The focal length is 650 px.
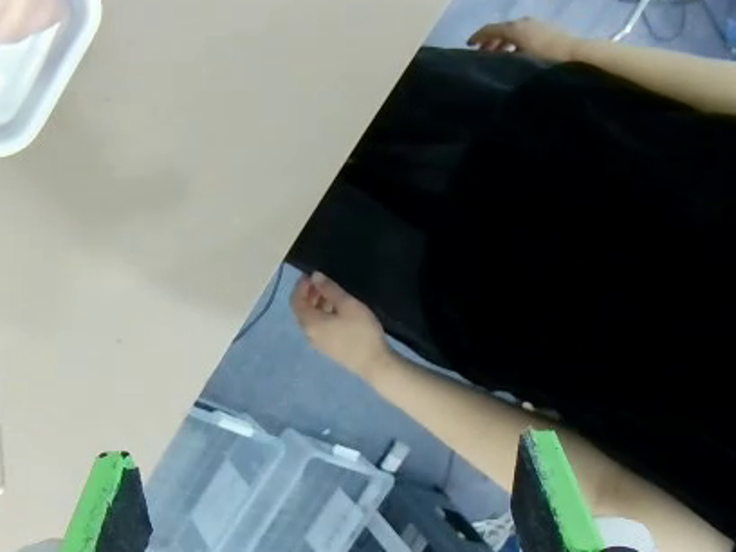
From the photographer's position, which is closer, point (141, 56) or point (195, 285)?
point (141, 56)

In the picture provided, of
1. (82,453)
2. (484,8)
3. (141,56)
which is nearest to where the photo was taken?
(141,56)

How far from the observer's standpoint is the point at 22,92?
0.407 m

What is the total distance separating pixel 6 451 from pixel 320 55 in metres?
0.431

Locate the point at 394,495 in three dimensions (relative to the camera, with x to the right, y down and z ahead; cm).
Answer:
(9.1, 70.8, 205.0)

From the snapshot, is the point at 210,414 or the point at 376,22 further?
the point at 210,414

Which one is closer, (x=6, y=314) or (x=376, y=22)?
(x=6, y=314)

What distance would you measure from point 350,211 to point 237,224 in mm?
222

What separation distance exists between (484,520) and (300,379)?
1.078 m

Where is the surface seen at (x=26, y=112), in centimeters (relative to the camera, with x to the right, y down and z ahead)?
(-23.1, -11.4, 39.7)

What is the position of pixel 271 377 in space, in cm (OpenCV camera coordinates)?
(-25.0, 26.5, 168.7)

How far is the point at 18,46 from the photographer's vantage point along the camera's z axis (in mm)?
395

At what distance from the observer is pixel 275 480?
5.494 feet

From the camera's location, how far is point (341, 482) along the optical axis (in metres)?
1.909

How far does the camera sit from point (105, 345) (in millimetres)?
510

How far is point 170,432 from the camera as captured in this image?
0.570 m

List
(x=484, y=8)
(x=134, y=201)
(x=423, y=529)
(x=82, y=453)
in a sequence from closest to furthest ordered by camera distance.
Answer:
(x=134, y=201), (x=82, y=453), (x=484, y=8), (x=423, y=529)

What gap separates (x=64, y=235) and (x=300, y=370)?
1301 millimetres

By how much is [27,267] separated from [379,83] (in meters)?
0.336

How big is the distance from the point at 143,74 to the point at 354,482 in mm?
1682

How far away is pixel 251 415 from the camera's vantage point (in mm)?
1680

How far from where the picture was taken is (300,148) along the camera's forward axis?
0.551 meters

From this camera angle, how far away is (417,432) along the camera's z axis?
81.30 inches
